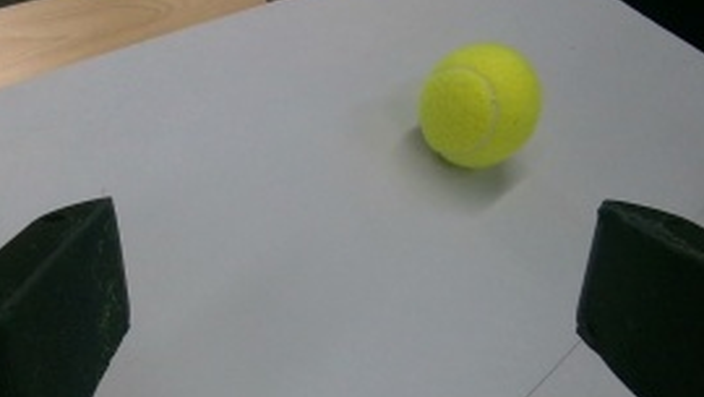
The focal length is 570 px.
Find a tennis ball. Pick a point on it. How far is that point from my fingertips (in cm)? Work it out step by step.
Where the fingertips would meet: pixel (342, 254), depth ≈ 10.8 cm
Tennis ball: pixel (481, 90), depth ≈ 28.9 cm
Forward = object depth − fingertip depth = 28.9 − 10.8 = 18.1 cm
Right of the fingertips ≈ 7.9 cm
Down from the fingertips ≈ -9.2 cm
Total distance = √(forward² + right² + down²) = √(18.1² + 7.9² + (-9.2)²) = 21.8 cm
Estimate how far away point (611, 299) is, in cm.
9.3
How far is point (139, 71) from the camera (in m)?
0.335
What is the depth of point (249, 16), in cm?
38.6
